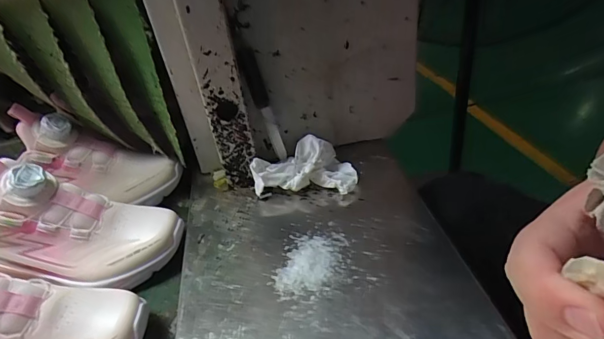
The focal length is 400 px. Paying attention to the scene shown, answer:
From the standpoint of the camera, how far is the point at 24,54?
399mm

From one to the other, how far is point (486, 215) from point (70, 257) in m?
0.417

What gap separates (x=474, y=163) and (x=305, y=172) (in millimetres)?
1335

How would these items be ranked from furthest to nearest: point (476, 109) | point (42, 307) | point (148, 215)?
point (476, 109), point (148, 215), point (42, 307)

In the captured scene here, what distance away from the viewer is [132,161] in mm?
475

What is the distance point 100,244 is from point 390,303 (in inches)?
10.73

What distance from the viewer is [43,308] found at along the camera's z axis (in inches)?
11.85

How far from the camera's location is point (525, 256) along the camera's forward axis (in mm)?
142

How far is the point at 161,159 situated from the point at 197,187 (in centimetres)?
5.8

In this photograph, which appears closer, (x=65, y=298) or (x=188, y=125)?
(x=65, y=298)

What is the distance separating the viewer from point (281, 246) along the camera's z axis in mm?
366

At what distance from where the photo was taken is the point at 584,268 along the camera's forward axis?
0.117 metres

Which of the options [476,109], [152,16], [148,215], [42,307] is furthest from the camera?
[476,109]

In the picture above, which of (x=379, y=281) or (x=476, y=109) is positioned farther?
(x=476, y=109)

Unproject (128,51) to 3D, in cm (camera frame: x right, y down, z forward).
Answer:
(-17.5, -11.9, 39.9)

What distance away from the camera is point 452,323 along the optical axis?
0.920ft

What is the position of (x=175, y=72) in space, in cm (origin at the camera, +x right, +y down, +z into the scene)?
(-13.1, -10.1, 40.8)

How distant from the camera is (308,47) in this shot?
0.414 m

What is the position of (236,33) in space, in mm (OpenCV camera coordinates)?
(-64, -134, 387)

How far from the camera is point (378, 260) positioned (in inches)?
13.32

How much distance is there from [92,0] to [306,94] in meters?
0.226

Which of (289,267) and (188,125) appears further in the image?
(188,125)

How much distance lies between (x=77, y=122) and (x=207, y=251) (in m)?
0.234
